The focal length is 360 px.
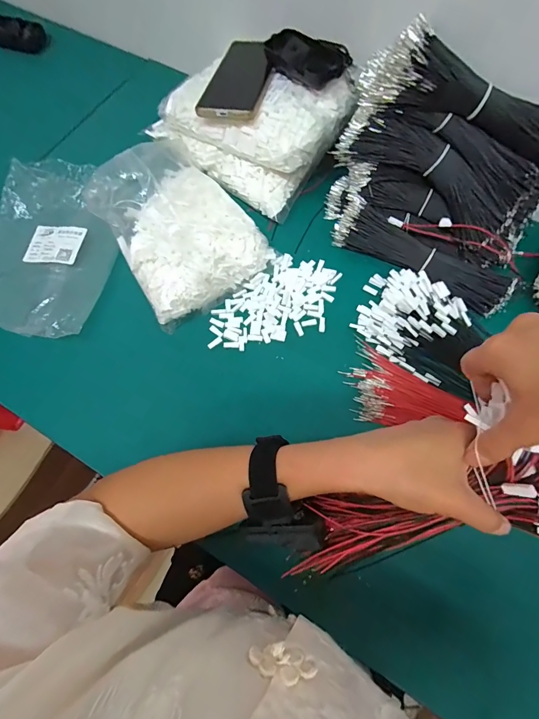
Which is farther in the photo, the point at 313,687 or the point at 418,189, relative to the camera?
the point at 418,189

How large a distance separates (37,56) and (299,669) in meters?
1.079

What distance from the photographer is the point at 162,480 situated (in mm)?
289

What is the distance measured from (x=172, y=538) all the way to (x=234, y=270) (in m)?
0.321

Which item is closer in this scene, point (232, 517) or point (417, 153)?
point (232, 517)

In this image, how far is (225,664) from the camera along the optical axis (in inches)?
8.49

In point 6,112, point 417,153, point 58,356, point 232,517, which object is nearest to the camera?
point 232,517

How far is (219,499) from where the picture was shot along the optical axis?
28.0 centimetres

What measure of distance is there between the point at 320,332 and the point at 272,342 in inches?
2.51

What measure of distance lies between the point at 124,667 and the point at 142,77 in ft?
3.527

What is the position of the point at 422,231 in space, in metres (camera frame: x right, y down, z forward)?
(0.205, -0.171, 0.481)

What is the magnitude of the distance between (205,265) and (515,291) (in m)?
0.389

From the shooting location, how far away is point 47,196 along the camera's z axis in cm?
53.4

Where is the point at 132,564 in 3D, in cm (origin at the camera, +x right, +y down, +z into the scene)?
(-9.9, 14.9, 26.2)

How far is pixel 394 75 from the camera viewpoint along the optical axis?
0.404m

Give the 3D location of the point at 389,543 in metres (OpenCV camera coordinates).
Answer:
(0.096, 0.147, 0.289)

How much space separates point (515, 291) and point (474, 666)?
417 millimetres

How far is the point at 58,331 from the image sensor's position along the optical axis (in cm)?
44.6

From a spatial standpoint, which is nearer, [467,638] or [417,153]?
[467,638]

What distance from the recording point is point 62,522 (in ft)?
0.828

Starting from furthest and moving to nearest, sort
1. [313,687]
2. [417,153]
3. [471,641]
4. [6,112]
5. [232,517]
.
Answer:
1. [6,112]
2. [417,153]
3. [471,641]
4. [232,517]
5. [313,687]

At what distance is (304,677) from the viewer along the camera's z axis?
0.216 m

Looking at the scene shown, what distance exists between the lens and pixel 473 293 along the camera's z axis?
45.9 cm
